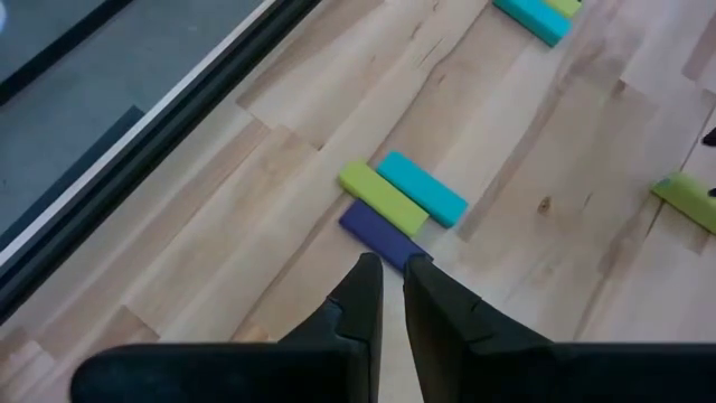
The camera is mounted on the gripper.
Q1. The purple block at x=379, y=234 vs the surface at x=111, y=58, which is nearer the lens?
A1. the purple block at x=379, y=234

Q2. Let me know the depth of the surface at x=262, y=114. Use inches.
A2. 12.4 inches

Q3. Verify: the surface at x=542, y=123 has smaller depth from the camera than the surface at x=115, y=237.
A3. no

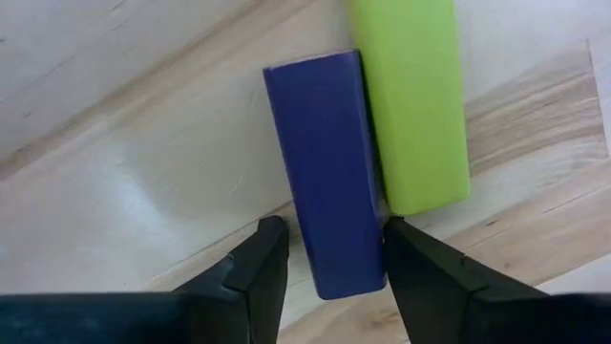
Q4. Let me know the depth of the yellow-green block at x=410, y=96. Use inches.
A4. 3.1 inches

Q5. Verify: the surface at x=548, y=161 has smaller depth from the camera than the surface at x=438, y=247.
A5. no

